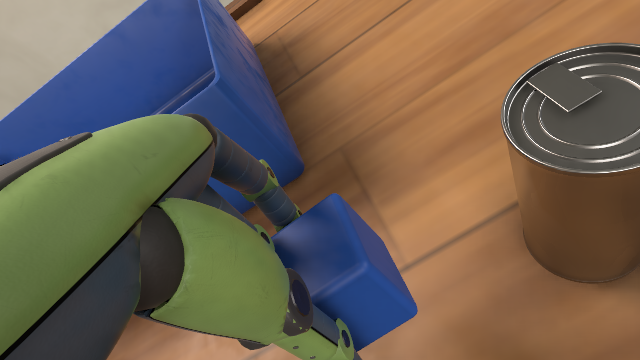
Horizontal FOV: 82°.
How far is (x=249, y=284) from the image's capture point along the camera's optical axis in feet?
0.299

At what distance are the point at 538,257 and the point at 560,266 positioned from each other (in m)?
0.016

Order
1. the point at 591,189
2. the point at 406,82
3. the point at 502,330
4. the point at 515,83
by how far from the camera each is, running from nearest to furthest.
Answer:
the point at 591,189, the point at 515,83, the point at 502,330, the point at 406,82

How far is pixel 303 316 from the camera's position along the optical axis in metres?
0.118

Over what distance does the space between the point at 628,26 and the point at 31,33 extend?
3.361m

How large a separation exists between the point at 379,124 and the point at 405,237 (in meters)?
0.120

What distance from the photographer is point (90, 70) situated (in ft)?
1.695

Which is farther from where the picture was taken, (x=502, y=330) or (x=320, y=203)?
(x=502, y=330)

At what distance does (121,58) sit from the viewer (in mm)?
518

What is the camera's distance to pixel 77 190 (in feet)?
0.216

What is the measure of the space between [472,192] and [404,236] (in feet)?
0.193

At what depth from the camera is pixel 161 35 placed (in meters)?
0.514

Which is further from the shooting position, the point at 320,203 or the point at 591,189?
the point at 320,203

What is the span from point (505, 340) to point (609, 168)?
0.429 ft

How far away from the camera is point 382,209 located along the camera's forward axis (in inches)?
11.83

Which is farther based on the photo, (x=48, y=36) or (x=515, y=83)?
(x=48, y=36)

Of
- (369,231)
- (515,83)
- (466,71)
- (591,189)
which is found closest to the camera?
(591,189)

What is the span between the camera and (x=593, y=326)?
0.199 meters

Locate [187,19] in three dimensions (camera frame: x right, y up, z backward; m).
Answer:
(-0.182, 0.220, -0.511)

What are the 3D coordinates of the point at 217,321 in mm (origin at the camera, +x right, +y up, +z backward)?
(-25, -34, -89)

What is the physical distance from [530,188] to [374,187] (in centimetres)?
16.2

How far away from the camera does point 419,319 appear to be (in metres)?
0.243

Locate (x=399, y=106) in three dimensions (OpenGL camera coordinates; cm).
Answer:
(7.5, 6.9, -35.0)
